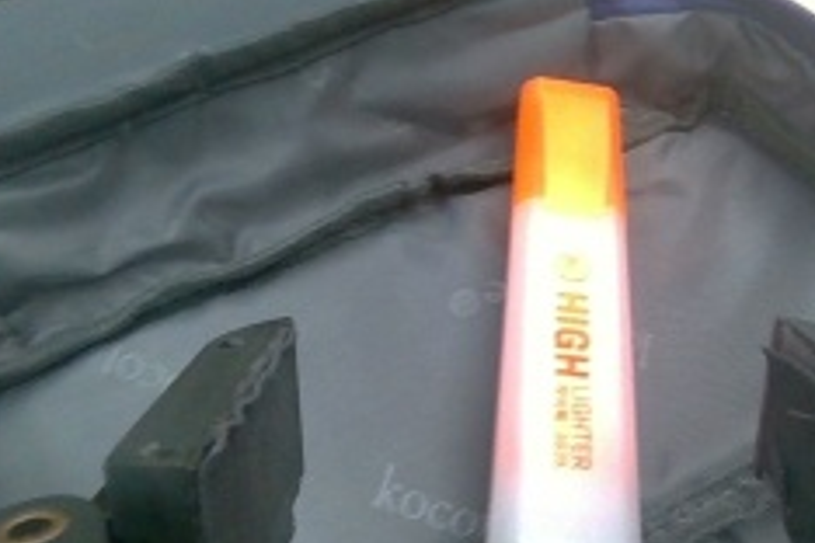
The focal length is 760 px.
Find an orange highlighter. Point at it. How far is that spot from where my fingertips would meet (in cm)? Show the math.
Where the fingertips would meet: pixel (525, 370), depth ≈ 11.2 cm
Orange highlighter: pixel (569, 381), depth ≈ 13.7 cm
Ahead = object depth - fingertip depth = 13.7 - 11.2 = 2.5 cm
Right of the fingertips ≈ 1.0 cm
Down from the fingertips ≈ 0.3 cm
Total distance = sqrt(ahead^2 + right^2 + down^2) = sqrt(2.5^2 + 1.0^2 + 0.3^2) = 2.7 cm
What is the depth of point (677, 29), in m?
0.18
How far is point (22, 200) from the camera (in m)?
0.16
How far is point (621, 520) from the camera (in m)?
0.12
